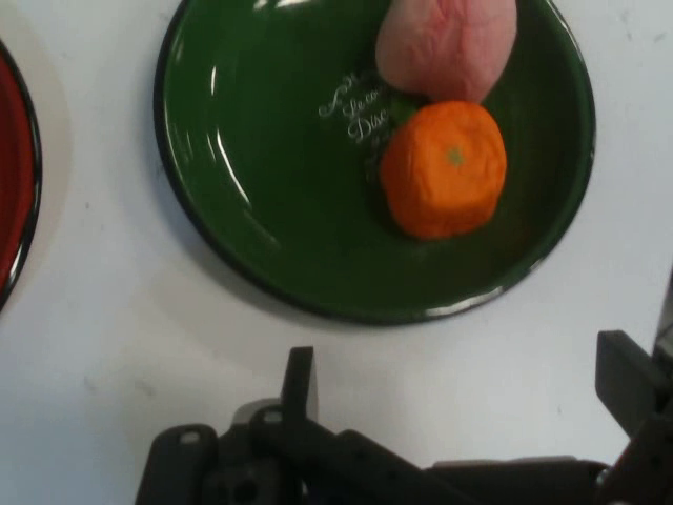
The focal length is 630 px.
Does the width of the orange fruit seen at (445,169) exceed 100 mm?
No.
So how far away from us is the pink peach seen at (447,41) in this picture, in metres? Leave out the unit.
0.306
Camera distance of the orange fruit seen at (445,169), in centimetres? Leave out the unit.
29.8
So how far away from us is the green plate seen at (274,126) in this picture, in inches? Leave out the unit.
13.5
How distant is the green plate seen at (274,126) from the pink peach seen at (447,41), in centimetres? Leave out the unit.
9.9
